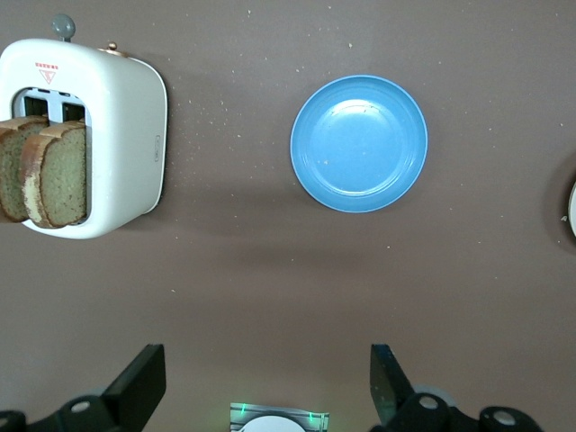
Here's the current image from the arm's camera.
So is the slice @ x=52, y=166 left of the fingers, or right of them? left
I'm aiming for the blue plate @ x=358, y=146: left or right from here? For the blue plate @ x=358, y=146, it's right.
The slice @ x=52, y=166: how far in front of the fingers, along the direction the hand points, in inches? 7.2 in.
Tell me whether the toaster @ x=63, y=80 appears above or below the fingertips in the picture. In the picture, the toaster @ x=63, y=80 is above the fingertips.
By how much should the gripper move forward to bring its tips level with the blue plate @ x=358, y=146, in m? 0.372 m forward.
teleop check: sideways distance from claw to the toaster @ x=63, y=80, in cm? Around 23.0 cm to the left.
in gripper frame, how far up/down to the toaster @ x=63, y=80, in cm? Go 19.1 cm up.
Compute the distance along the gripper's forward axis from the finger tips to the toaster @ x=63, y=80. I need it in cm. 21.7 cm in the pointing direction.
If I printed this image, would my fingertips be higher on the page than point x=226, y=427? Yes.
